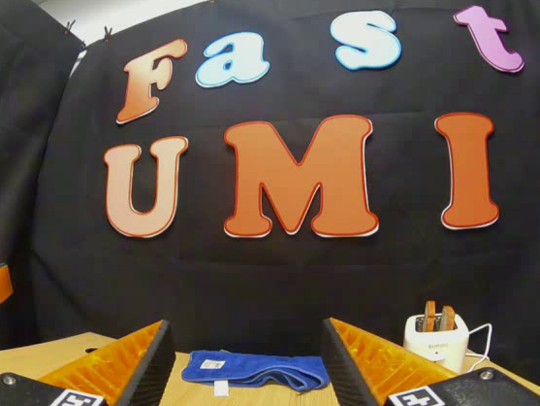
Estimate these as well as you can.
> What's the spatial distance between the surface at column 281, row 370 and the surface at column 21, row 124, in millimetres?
1272 millimeters.
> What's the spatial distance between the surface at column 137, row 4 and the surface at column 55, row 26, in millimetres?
456 millimeters.
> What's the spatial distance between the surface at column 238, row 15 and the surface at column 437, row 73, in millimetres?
699 millimeters.
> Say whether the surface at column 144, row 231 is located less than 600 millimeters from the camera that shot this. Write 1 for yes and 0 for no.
0
